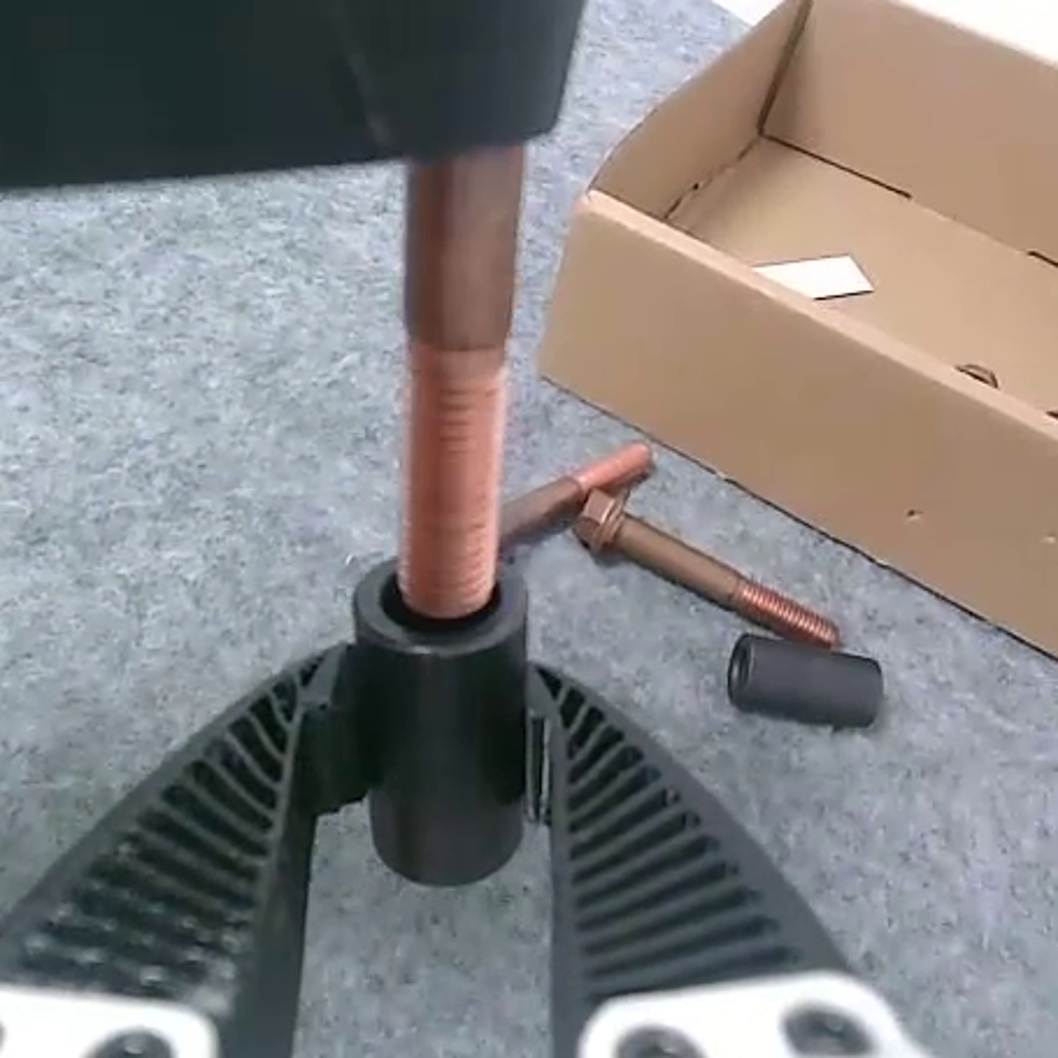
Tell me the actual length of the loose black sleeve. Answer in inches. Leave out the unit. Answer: 1.5
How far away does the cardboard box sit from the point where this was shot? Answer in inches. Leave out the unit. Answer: 11.4
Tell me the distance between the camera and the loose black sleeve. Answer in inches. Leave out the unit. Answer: 10.3
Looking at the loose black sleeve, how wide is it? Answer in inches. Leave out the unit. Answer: 0.8
